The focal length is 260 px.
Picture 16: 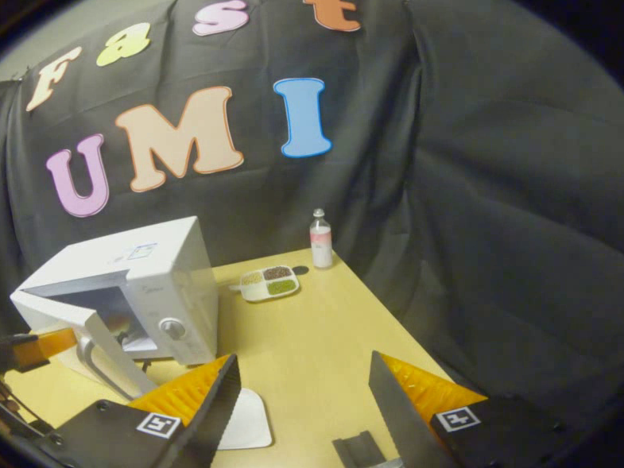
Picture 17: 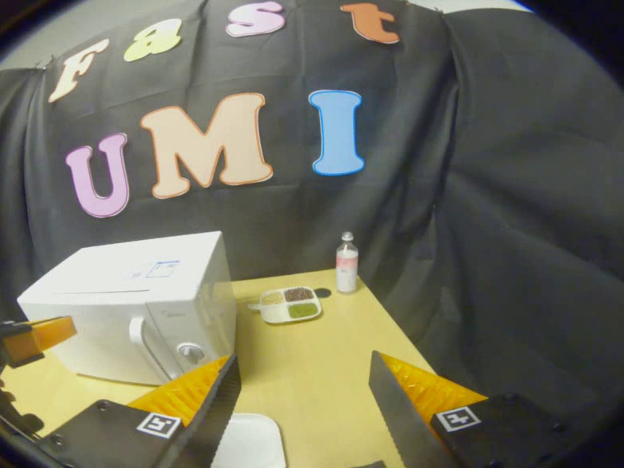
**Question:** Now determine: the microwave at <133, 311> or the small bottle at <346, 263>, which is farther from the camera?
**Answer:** the small bottle

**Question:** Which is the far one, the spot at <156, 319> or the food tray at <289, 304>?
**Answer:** the food tray at <289, 304>

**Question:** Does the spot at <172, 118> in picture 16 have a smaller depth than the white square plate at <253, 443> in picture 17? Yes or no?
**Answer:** no

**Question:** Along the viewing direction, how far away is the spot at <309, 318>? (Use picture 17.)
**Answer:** roughly 58 cm

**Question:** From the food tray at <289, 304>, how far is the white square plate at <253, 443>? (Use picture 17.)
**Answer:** roughly 41 cm

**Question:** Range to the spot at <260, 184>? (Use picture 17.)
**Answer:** roughly 71 cm

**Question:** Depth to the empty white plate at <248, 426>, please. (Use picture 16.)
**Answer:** roughly 26 cm

